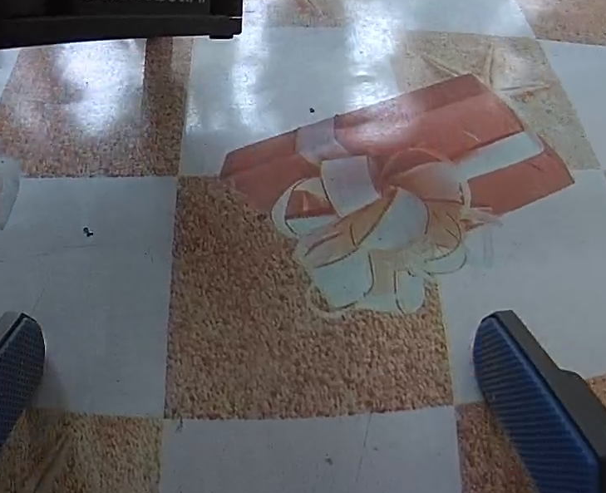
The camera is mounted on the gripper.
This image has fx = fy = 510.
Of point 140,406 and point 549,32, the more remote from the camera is point 549,32.
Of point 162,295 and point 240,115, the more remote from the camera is point 240,115.
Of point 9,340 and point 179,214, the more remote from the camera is point 179,214.
